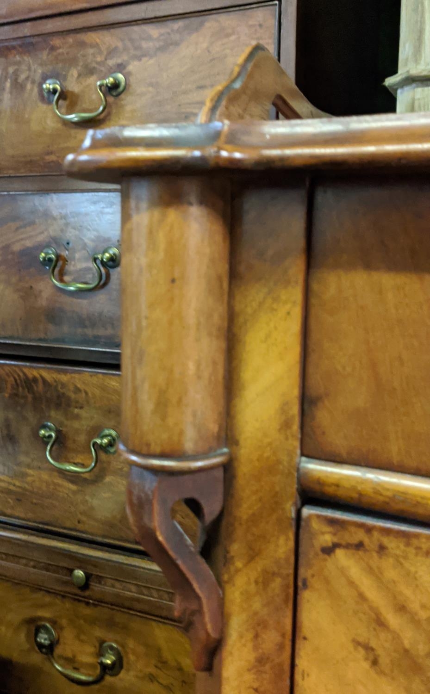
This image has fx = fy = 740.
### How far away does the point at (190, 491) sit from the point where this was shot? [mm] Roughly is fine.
Roughly 387 millimetres from the viewpoint.

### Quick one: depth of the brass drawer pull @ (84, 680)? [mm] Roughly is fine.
About 721 millimetres from the camera.

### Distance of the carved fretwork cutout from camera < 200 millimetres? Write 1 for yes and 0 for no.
0

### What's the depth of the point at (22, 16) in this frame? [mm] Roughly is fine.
It's 667 millimetres away.

